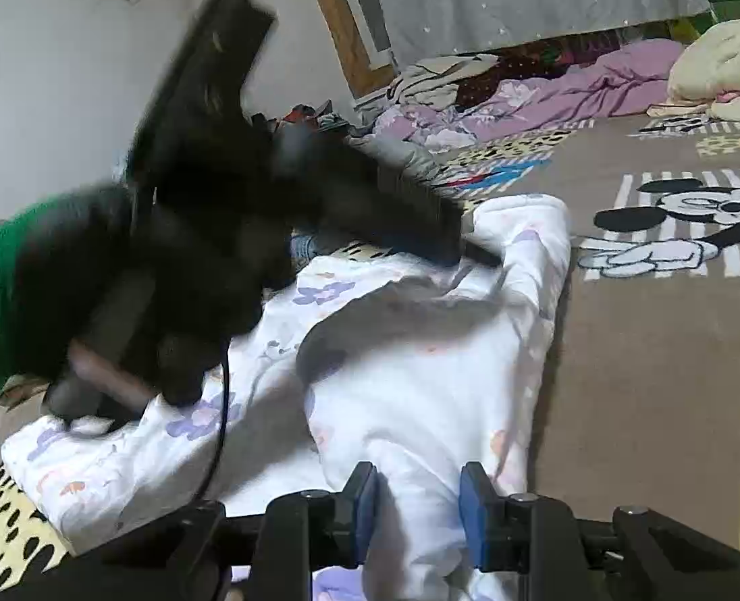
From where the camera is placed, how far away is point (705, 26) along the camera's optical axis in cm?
114.7

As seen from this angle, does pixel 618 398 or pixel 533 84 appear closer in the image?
pixel 618 398

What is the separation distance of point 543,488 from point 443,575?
6.1 cm

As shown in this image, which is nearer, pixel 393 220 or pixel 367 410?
pixel 367 410

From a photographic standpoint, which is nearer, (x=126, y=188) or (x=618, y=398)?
(x=126, y=188)

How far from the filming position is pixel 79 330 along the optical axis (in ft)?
0.535

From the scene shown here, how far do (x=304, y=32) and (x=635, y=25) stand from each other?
1378mm

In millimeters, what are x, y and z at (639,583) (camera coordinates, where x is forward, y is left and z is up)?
(57, -39, -41)

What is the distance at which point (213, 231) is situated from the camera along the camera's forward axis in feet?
0.577

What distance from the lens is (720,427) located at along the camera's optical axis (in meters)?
0.146

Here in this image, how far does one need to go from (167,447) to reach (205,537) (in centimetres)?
21.6

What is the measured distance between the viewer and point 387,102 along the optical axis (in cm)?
164.1

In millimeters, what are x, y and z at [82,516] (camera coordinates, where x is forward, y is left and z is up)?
(220, 158, -110)

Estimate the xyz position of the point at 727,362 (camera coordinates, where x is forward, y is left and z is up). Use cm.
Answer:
(17.6, -15.4, -2.3)

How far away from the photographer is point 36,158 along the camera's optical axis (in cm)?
161.7

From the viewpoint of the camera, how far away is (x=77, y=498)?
235 mm

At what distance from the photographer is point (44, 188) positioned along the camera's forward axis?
164.1 centimetres

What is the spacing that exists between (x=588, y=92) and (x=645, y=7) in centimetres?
45.6

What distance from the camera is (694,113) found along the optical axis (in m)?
0.820

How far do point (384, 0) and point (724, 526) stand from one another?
6.556 ft

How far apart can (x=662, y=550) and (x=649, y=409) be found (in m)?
0.129

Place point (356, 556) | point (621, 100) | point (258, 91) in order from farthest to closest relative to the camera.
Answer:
point (258, 91) → point (621, 100) → point (356, 556)

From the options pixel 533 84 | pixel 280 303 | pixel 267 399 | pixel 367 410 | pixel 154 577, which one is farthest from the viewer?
pixel 533 84
